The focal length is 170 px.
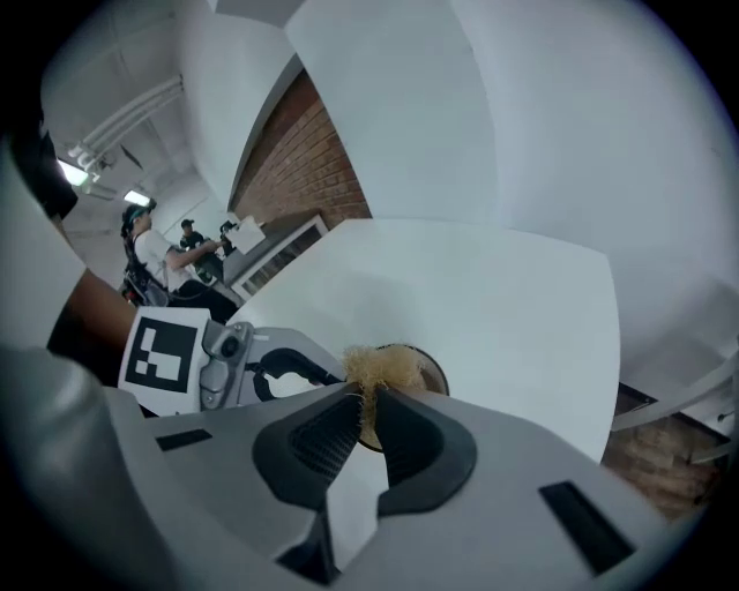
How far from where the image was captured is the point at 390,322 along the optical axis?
27.0 centimetres

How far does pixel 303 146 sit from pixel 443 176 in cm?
89.9

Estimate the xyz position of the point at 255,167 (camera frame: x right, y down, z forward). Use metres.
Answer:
(-1.076, -1.195, 1.240)

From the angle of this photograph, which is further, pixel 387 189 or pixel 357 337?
pixel 387 189

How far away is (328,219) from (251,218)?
57.7 centimetres

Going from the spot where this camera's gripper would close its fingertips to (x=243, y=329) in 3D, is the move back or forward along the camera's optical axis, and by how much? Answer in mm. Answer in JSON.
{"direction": "forward", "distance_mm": 37}

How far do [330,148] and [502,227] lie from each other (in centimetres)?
83.7

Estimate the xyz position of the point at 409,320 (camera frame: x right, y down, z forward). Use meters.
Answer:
(0.059, 0.039, 0.260)

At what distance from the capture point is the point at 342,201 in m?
0.976

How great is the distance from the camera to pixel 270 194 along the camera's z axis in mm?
1485

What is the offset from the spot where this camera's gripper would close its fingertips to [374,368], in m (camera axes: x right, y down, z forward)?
(0.010, -0.004, 0.004)

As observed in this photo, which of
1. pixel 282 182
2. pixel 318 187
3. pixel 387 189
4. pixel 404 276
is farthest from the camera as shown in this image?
pixel 282 182

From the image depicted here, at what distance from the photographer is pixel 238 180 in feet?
5.290

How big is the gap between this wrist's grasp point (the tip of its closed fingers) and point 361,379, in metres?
0.003

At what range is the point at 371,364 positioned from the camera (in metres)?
0.112

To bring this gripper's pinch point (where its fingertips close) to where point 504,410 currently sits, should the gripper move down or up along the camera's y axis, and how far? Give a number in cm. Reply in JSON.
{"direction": "down", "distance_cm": 6.8}

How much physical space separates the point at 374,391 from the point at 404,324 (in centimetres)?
16.1

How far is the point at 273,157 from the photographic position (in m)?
0.992

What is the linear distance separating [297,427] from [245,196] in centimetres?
303.3

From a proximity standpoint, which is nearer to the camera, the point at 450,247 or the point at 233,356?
the point at 233,356

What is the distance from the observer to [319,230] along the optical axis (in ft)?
4.016

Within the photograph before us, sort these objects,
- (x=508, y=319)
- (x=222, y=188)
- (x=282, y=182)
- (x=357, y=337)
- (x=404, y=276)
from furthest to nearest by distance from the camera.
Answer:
(x=222, y=188)
(x=282, y=182)
(x=404, y=276)
(x=357, y=337)
(x=508, y=319)

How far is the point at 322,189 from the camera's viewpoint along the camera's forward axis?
0.993 m

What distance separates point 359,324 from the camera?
291 millimetres

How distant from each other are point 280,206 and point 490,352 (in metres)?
2.016

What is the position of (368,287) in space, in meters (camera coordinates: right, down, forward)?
(-0.003, -0.014, 0.345)

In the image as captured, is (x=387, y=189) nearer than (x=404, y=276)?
No
